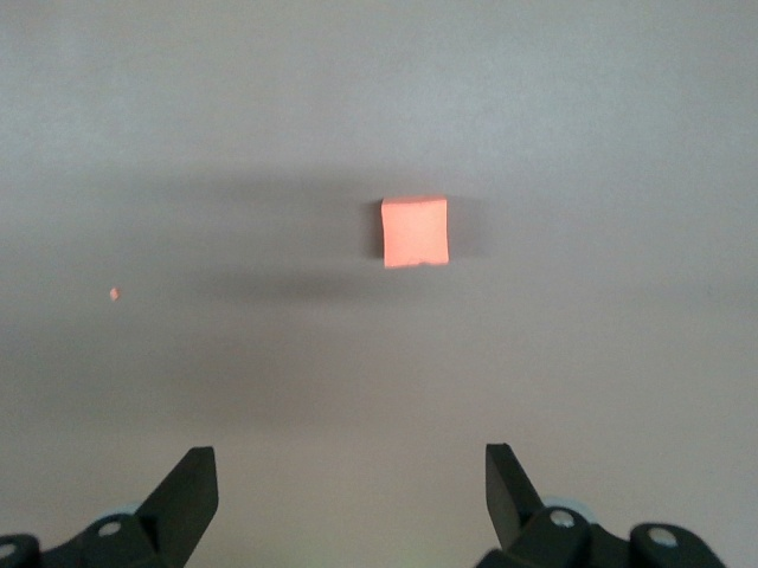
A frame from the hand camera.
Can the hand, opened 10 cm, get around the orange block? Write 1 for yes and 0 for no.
1
